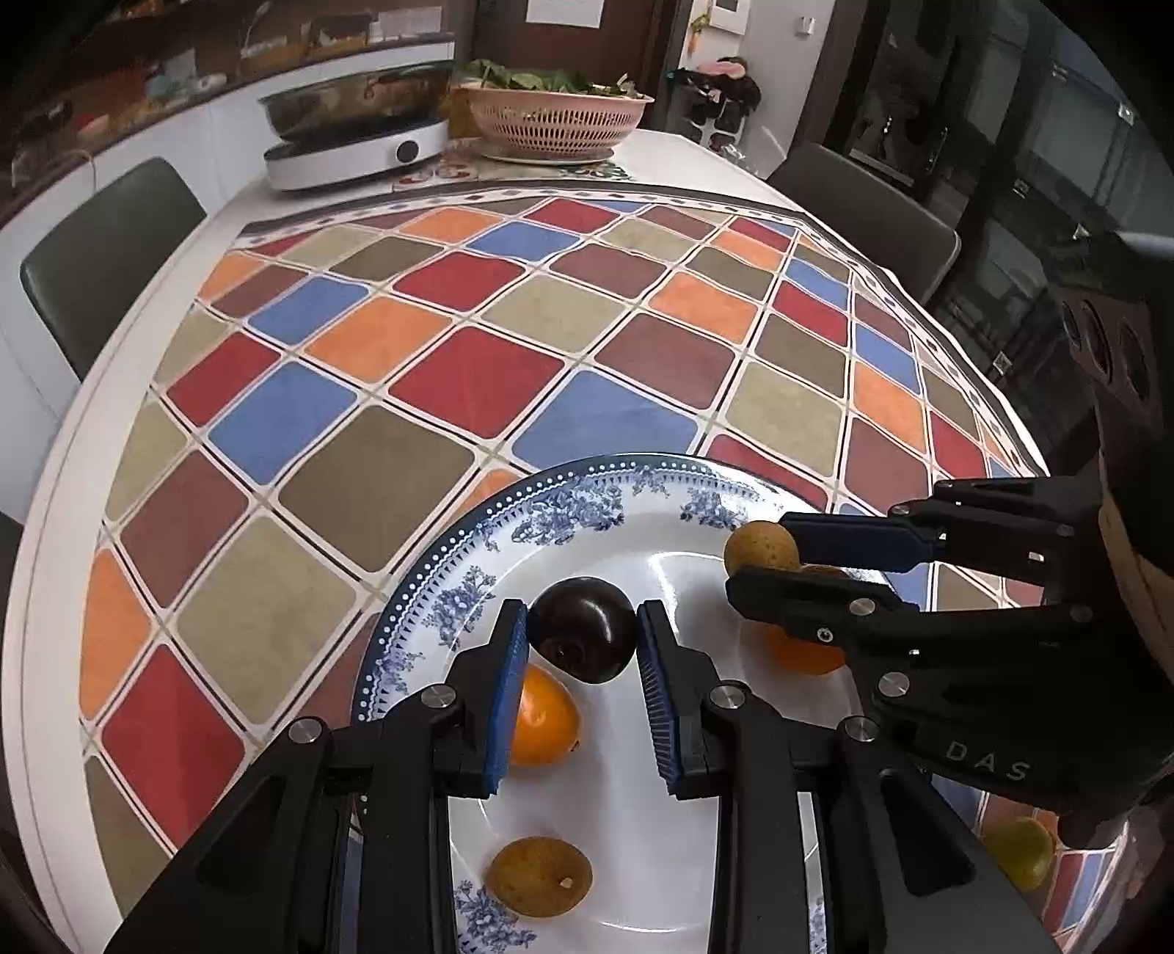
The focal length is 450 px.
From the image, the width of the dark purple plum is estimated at 3 cm.
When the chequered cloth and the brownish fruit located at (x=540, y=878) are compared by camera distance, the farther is the chequered cloth.
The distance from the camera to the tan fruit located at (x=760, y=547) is 14 cm.
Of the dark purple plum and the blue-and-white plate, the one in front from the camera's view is the dark purple plum.
